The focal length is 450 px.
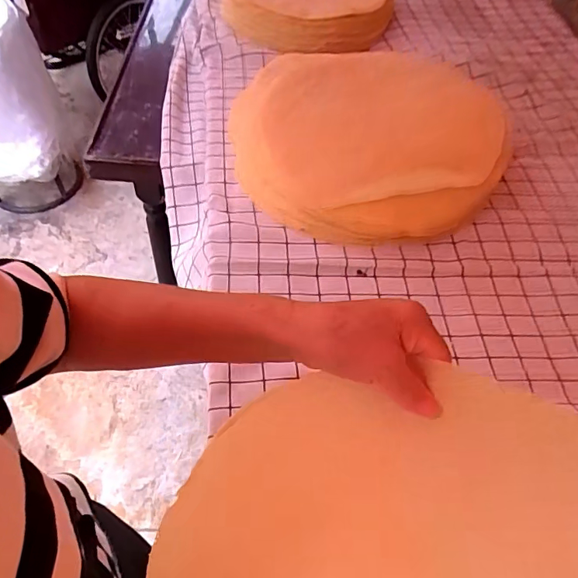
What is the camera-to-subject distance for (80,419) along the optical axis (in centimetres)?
125.0

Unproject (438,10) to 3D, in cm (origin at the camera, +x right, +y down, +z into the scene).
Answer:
(31.3, -58.7, 114.3)

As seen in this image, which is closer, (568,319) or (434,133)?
(568,319)

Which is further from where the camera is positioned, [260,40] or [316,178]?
[260,40]

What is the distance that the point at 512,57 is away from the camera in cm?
105.3

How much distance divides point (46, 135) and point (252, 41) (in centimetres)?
93.8

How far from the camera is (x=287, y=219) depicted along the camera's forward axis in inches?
27.64

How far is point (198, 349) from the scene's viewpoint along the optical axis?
32.6 cm

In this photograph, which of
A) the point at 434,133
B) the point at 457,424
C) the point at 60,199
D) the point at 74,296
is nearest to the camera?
the point at 457,424

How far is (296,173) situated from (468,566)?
55.3 centimetres

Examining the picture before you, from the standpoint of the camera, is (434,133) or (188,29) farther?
(188,29)

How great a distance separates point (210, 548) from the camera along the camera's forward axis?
0.945 ft

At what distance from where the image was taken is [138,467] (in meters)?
1.187

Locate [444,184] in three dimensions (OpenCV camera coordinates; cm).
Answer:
(20.5, -13.3, 67.4)

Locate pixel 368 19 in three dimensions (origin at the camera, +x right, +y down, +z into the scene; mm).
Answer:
(143, -510, 1008)

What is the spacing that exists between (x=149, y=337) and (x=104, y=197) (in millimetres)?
1697

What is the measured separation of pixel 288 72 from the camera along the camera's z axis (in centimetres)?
83.6

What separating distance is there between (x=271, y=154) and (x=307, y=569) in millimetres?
601

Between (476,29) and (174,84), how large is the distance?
0.634 meters

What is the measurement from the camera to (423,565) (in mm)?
289

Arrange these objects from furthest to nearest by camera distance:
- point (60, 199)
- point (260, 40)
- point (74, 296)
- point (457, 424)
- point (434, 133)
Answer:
point (60, 199), point (260, 40), point (434, 133), point (74, 296), point (457, 424)

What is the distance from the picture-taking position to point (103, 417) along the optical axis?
1.265 m

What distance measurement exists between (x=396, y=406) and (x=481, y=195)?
483mm
